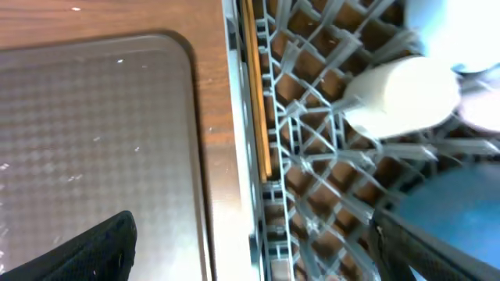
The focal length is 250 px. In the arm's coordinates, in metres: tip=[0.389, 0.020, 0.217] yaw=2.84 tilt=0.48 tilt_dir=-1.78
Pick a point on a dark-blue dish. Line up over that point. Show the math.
Dark-blue dish: at (457, 207)
Going straight down, the gripper lands at: (256, 183)
Error right in the picture ~ 0.170 m
Error up in the picture ~ -0.016 m
Picture right, in the arm's axes = (cos(yaw), sin(yaw)) = (cos(2.84), sin(2.84)) = (-0.955, 0.297)
Picture up, in the arm's axes = (-sin(yaw), cos(yaw)) = (-0.297, -0.955)
Move = error right * picture right + error up * picture up = 0.170 * (-0.955, 0.297) + (-0.016) * (-0.297, -0.955) = (-0.158, 0.066) m
New position = tip + move = (0.389, 0.020) + (-0.158, 0.066) = (0.231, 0.086) m
Length of the move = sqrt((-0.158)**2 + 0.066**2) = 0.171 m
Already lined up (within 0.02 m)? 0.171 >= 0.02, so no
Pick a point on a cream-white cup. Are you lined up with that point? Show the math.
Cream-white cup: at (402, 95)
Going straight down, the gripper lands at: (256, 183)
Error right in the picture ~ 0.121 m
Error up in the picture ~ 0.076 m
Picture right, in the arm's axes = (cos(yaw), sin(yaw)) = (cos(2.84), sin(2.84)) = (-0.955, 0.297)
Picture up, in the arm's axes = (-sin(yaw), cos(yaw)) = (-0.297, -0.955)
Move = error right * picture right + error up * picture up = 0.121 * (-0.955, 0.297) + 0.076 * (-0.297, -0.955) = (-0.138, -0.037) m
New position = tip + move = (0.389, 0.020) + (-0.138, -0.037) = (0.251, -0.017) m
Length of the move = sqrt((-0.138)**2 + (-0.037)**2) = 0.143 m
Lined up (within 0.02 m)? 0.143 >= 0.02, so no
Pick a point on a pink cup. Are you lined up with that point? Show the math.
Pink cup: at (484, 113)
Going straight down, the gripper lands at: (256, 183)
Error right in the picture ~ 0.233 m
Error up in the picture ~ 0.069 m
Picture right, in the arm's axes = (cos(yaw), sin(yaw)) = (cos(2.84), sin(2.84)) = (-0.955, 0.297)
Picture up, in the arm's axes = (-sin(yaw), cos(yaw)) = (-0.297, -0.955)
Move = error right * picture right + error up * picture up = 0.233 * (-0.955, 0.297) + 0.069 * (-0.297, -0.955) = (-0.243, 0.003) m
New position = tip + move = (0.389, 0.020) + (-0.243, 0.003) = (0.146, 0.023) m
Length of the move = sqrt((-0.243)**2 + 0.003**2) = 0.243 m
Lined up (within 0.02 m)? 0.243 >= 0.02, so no
